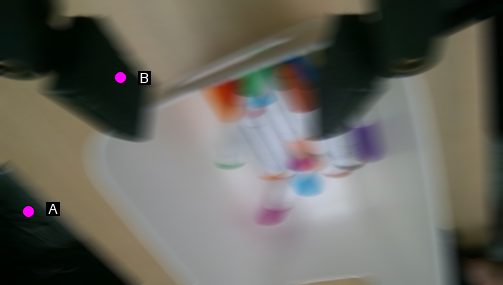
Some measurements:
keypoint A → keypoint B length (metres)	2.004
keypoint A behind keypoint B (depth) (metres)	1.458
